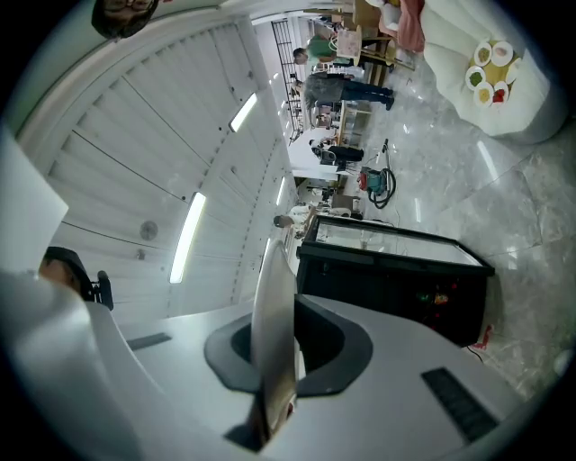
I'd like to know the distance between the surface at (386,172) and the surface at (177,203).
=> approximately 2.98 m
If I drew a straight line from the surface at (230,237) to the surface at (222,281), how long would it be?
=> approximately 0.97 m
How far away from the viewer does the surface at (365,179) sit?
=> approximately 1.87 m
Which is farther from the spot the photo was taken from, the surface at (386,172) or the surface at (352,138)?
=> the surface at (352,138)
